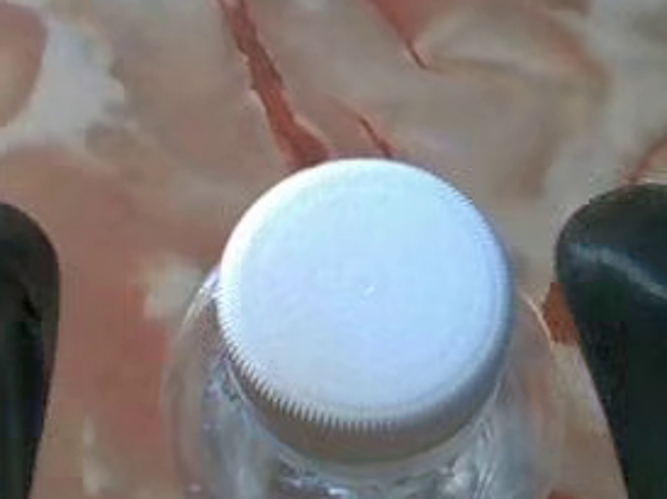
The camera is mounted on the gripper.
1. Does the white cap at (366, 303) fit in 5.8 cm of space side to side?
Yes
